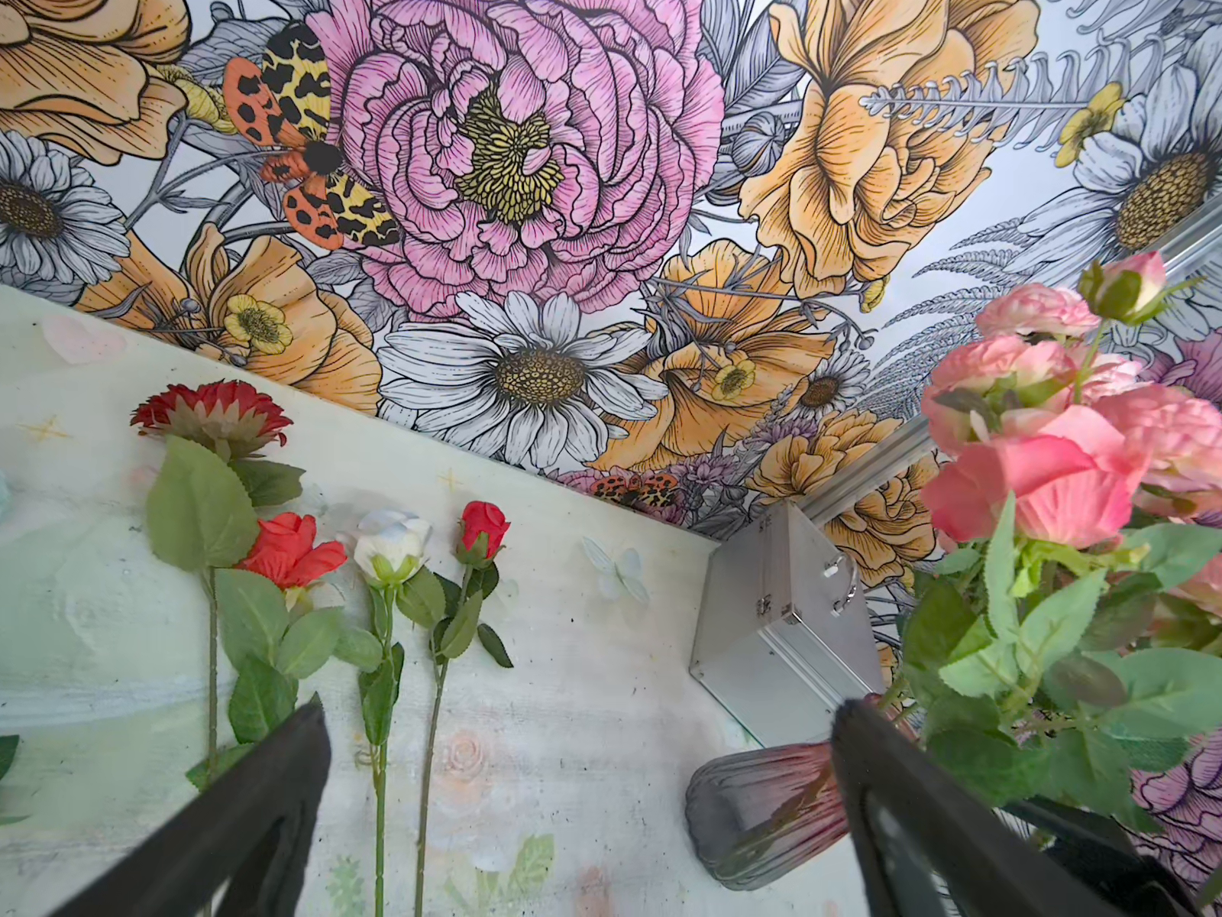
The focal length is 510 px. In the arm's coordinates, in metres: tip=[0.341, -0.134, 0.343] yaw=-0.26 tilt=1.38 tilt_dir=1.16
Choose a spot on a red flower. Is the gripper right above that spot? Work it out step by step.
Red flower: pixel (285, 555)
Spot straight below the gripper: below the picture
Error right in the picture ~ -0.052 m
Error up in the picture ~ 0.197 m
Picture right, in the arm's axes = (cos(yaw), sin(yaw)) = (cos(-0.26), sin(-0.26)) = (0.966, -0.257)
Picture up, in the arm's axes = (-sin(yaw), cos(yaw)) = (0.257, 0.966)
Move = error right * picture right + error up * picture up = -0.052 * (0.966, -0.257) + 0.197 * (0.257, 0.966) = (0.000, 0.204) m
Target = tip + move = (0.341, -0.134) + (0.000, 0.204) = (0.341, 0.070) m
Distance to move = sqrt(0.000**2 + 0.204**2) = 0.204 m
Lined up (within 0.02 m)? 0.204 >= 0.02, so no
